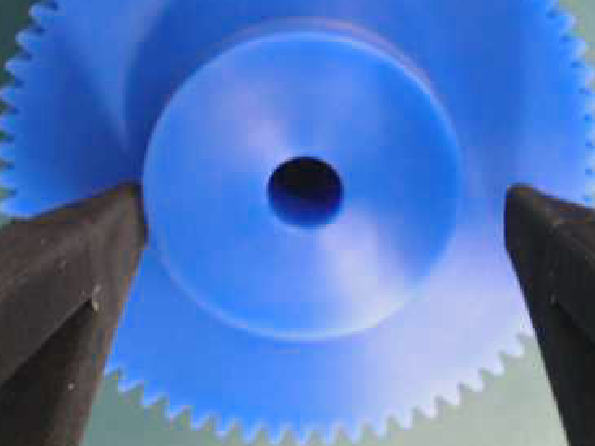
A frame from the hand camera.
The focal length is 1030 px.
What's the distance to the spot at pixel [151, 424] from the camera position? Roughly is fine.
~184 mm
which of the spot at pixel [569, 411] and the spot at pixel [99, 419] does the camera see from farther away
the spot at pixel [99, 419]
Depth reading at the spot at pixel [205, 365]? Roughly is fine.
~172 mm
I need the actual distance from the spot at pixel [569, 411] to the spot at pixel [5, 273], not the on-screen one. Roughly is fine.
~74 mm
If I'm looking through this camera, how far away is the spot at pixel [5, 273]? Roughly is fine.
~120 mm
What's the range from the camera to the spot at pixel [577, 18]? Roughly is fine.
~171 mm
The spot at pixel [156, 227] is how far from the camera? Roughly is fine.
~157 mm
